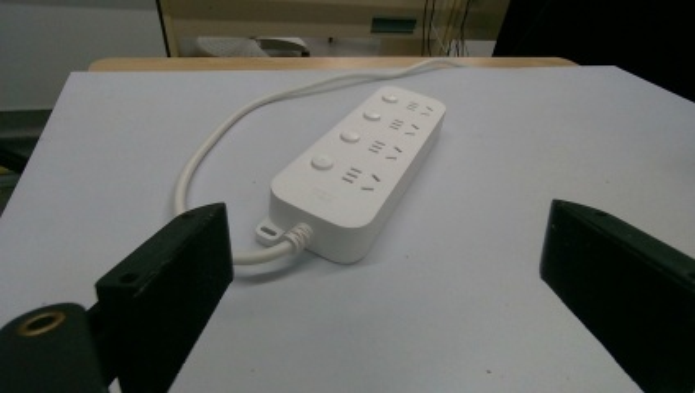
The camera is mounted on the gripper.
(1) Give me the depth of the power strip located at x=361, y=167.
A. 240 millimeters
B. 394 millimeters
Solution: A.
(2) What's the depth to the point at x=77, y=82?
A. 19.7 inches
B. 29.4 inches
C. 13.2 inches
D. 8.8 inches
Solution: C.
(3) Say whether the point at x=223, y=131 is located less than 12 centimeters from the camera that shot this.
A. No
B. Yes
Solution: A.
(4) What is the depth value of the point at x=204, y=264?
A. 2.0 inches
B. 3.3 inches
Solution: B.
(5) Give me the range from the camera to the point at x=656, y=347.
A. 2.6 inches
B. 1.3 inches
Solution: A.
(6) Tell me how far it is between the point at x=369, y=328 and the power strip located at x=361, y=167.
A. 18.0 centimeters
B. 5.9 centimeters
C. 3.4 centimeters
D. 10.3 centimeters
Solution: D.
